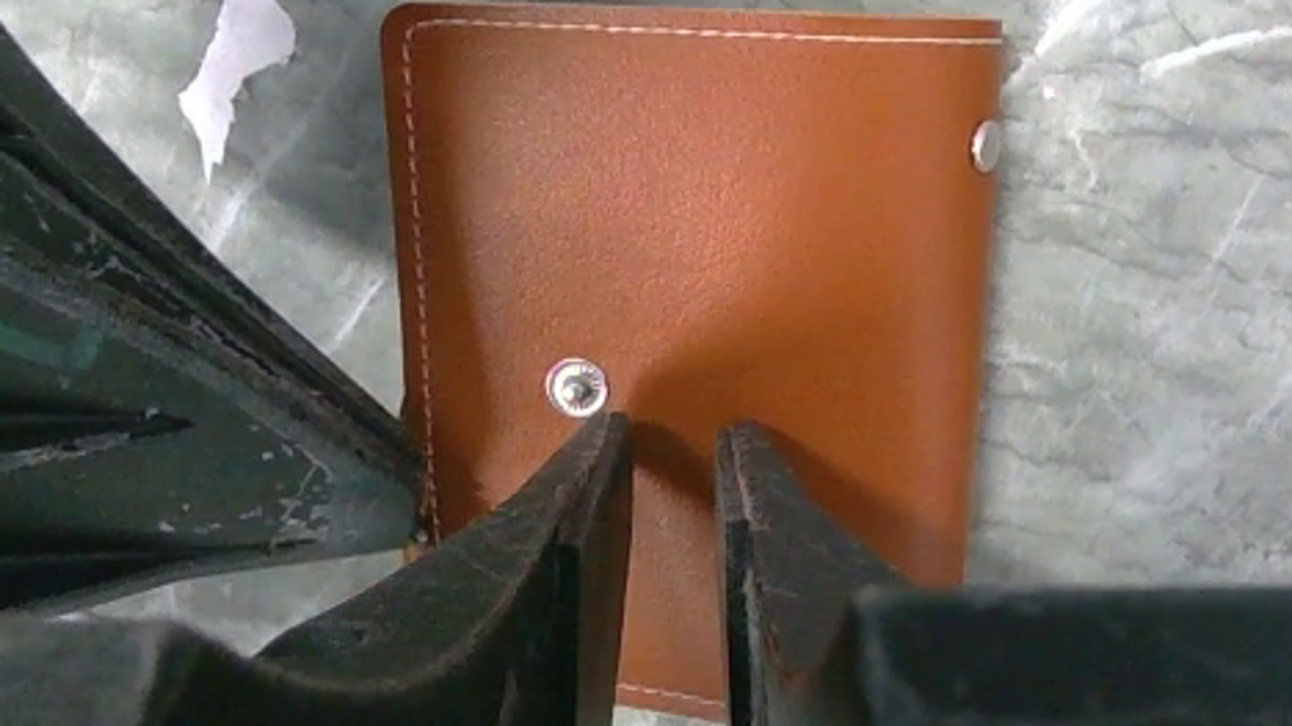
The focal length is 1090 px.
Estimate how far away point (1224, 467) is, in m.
0.147
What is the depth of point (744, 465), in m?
0.122
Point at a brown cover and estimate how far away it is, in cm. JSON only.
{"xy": [721, 205], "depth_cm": 13.7}
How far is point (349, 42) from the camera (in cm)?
17.3
